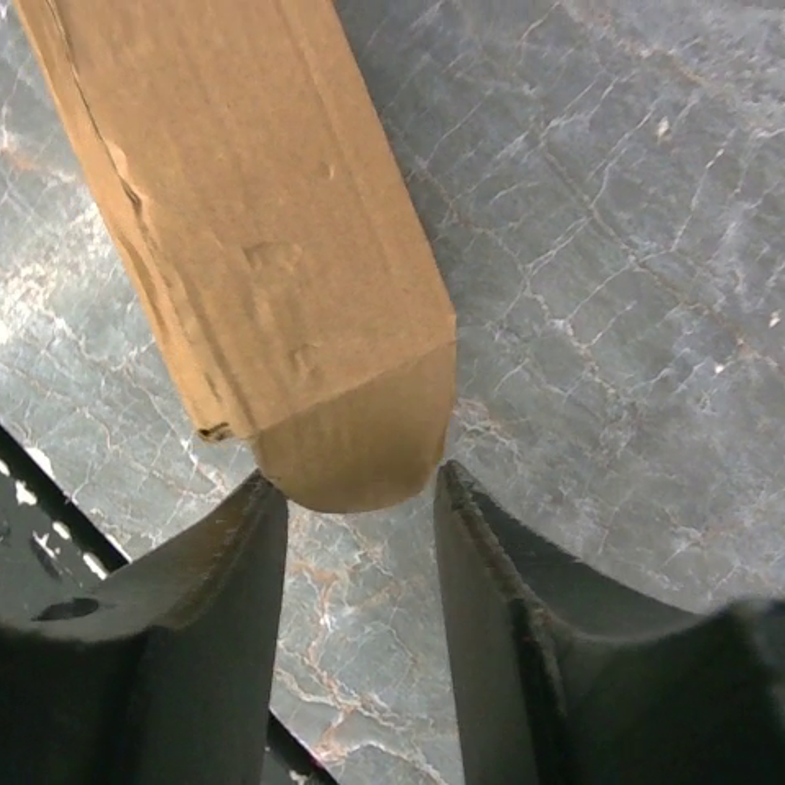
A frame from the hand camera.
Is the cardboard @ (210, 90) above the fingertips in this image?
Yes.
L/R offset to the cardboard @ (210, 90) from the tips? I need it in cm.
Estimate: 2.5cm left.
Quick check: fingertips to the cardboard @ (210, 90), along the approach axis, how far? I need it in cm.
Close to 3.3cm.
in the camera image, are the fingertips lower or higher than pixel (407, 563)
The fingertips are higher in the camera image.
